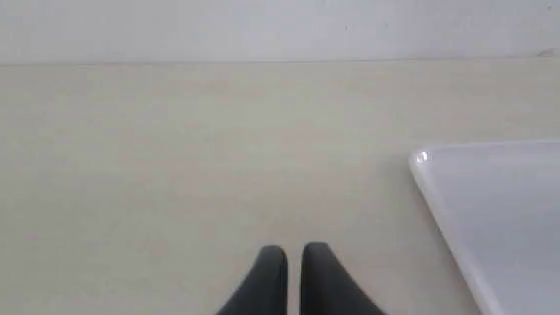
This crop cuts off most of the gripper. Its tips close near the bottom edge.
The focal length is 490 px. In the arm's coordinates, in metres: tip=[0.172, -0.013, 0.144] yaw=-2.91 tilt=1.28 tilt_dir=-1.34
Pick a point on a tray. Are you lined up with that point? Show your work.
Tray: pixel (537, 252)
Spot straight below the gripper: below the picture
Offset right in the picture ≈ 0.180 m
Offset up in the picture ≈ 0.181 m
Picture right, in the arm's axes = (cos(yaw), sin(yaw)) = (cos(-2.91), sin(-2.91)) = (-0.973, -0.230)
Picture up, in the arm's axes = (-sin(yaw), cos(yaw)) = (0.230, -0.973)
Move = offset right · picture right + offset up · picture up = 0.180 · (-0.973, -0.230) + 0.181 · (0.230, -0.973) = (-0.134, -0.218) m
New position = tip + move = (0.172, -0.013) + (-0.134, -0.218) = (0.038, -0.231) m
Distance to move = √((-0.134)² + (-0.218)²) = 0.256 m
Lined up (within 0.02 m)? 0.256 ≥ 0.02, so no
